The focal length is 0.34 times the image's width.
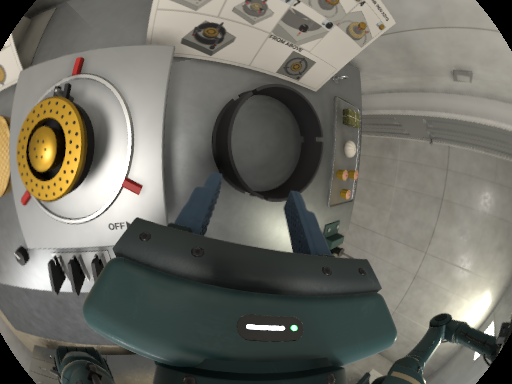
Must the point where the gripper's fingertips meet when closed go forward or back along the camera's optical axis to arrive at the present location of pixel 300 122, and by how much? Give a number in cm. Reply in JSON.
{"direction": "forward", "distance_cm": 24.2}

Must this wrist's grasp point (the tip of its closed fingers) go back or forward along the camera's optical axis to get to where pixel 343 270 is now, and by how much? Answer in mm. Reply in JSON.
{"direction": "back", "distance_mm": 89}

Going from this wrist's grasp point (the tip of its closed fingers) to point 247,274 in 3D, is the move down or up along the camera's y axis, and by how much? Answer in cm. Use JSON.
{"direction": "down", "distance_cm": 2.7}

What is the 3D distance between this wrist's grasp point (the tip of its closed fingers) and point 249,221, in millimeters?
258

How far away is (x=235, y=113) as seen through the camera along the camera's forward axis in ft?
0.841

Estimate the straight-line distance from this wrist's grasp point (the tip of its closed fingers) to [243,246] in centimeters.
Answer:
9.1

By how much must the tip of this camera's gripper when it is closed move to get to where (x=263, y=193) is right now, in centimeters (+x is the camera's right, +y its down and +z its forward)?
(1.7, 0.3, 22.1)

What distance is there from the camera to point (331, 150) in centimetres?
49.7

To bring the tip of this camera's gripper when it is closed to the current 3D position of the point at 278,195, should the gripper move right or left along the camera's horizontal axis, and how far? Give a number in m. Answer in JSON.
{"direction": "right", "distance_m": 0.048}

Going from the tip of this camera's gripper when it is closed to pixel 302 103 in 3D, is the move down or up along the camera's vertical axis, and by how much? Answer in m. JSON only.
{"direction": "up", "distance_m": 0.189}

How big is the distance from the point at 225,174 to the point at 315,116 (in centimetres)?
23.0

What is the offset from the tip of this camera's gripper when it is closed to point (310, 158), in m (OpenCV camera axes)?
(0.131, -0.079, 0.247)

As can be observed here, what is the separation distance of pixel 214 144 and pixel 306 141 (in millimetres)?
224

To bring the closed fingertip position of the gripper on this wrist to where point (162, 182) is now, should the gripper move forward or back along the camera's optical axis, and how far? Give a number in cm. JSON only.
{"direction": "forward", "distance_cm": 6.8}

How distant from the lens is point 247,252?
2.46 inches

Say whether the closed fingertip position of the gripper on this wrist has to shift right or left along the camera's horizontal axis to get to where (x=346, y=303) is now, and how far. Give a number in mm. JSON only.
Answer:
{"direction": "right", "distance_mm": 34}

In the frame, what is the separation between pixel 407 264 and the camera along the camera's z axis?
1371mm

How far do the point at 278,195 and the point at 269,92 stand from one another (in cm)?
21.7

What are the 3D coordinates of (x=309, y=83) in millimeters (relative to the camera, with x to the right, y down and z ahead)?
(137, -277, 376)

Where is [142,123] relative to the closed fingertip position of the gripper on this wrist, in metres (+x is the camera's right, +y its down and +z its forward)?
(-0.150, -0.091, 0.035)
